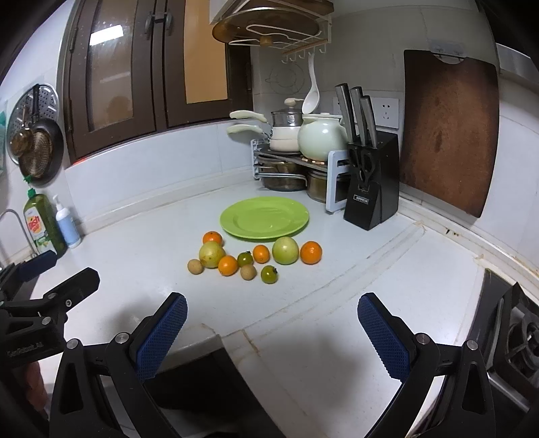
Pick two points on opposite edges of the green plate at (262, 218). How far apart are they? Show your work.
Real size ≈ 21.9 cm
Opposite edges: (220, 218), (308, 218)
Apparent size = 308 - 220 = 88 px
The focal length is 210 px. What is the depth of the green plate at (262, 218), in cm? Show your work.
Distance from the camera = focal length × real size / apparent size = 210 × 21.9 / 88 = 52.3 cm
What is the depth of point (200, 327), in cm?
26.5
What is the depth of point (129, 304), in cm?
29.1
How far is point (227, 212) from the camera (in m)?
0.54
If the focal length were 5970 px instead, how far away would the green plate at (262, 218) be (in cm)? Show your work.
Distance from the camera = focal length × real size / apparent size = 5970 × 21.9 / 88 = 1485.7 cm
